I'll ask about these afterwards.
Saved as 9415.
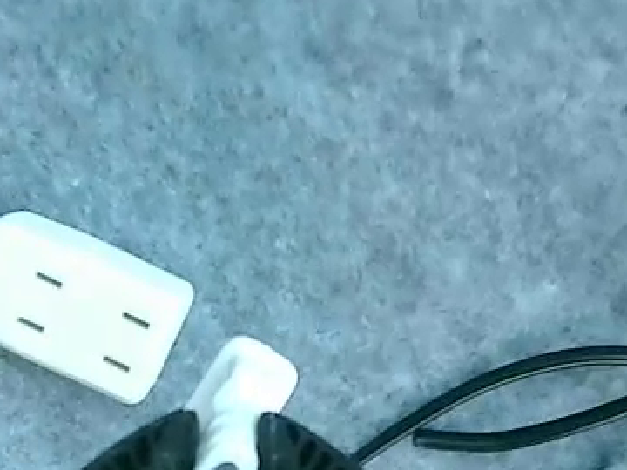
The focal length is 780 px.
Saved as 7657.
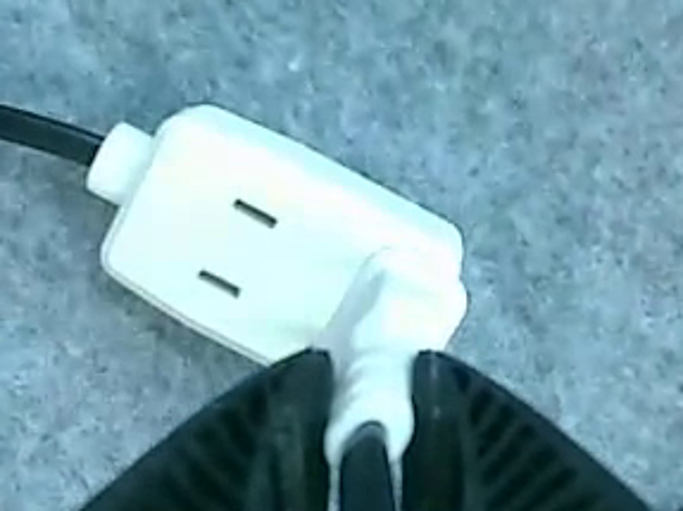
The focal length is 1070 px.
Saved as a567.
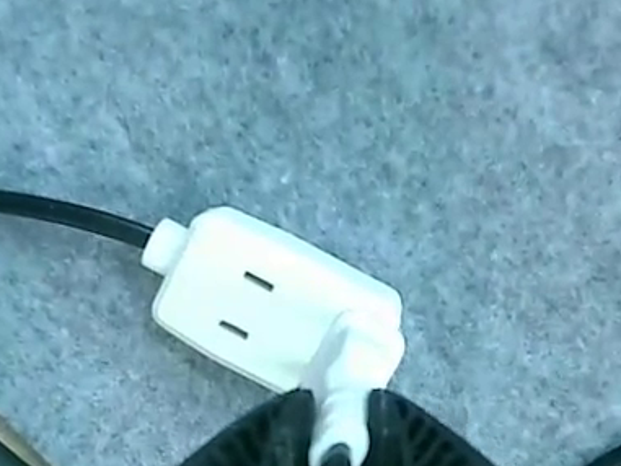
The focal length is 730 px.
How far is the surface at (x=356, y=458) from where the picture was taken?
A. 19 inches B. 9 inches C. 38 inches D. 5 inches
D
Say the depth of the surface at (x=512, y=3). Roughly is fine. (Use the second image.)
6 inches
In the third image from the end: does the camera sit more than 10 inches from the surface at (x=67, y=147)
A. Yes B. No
B
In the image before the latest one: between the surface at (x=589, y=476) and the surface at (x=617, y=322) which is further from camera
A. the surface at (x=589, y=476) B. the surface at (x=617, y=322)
B
